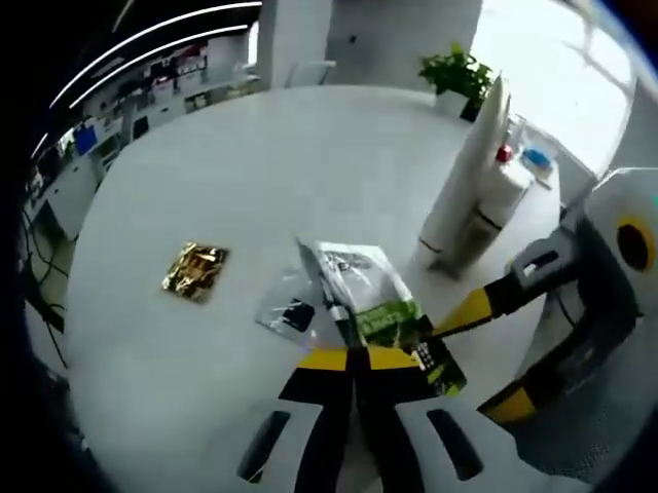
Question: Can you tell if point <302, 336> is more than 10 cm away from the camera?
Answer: yes

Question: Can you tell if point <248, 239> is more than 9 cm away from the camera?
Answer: yes

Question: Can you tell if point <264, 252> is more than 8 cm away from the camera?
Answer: yes

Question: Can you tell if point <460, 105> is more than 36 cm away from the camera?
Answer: yes

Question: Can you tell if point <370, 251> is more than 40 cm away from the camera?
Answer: no

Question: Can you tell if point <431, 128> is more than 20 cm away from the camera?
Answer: yes

